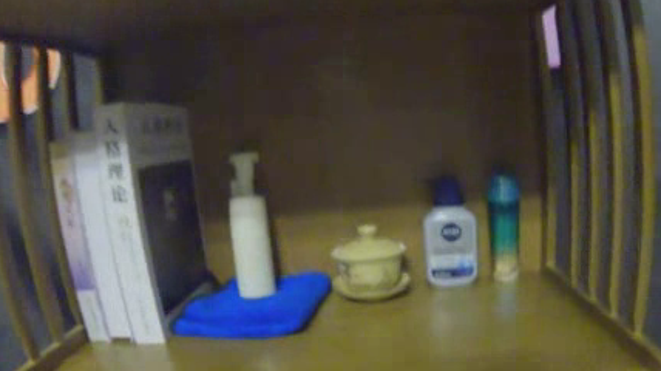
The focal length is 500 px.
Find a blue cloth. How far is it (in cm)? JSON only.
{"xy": [220, 317], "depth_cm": 48.6}
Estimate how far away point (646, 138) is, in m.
0.322
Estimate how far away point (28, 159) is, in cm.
39.3
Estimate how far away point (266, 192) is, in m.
0.597
